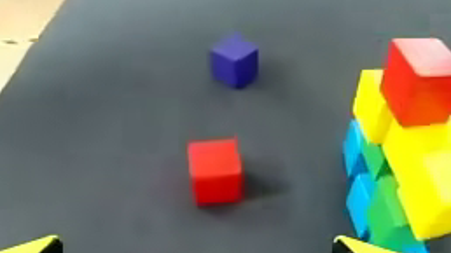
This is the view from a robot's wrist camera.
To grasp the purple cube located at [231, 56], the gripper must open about 0.05 m.
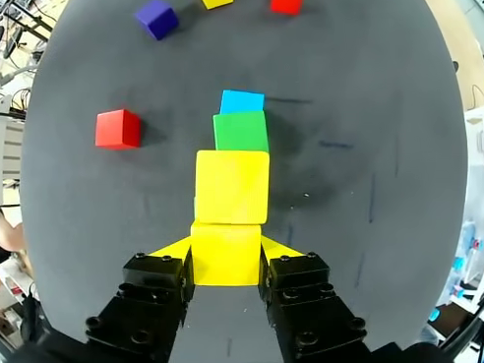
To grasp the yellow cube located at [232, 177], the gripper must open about 0.03 m.
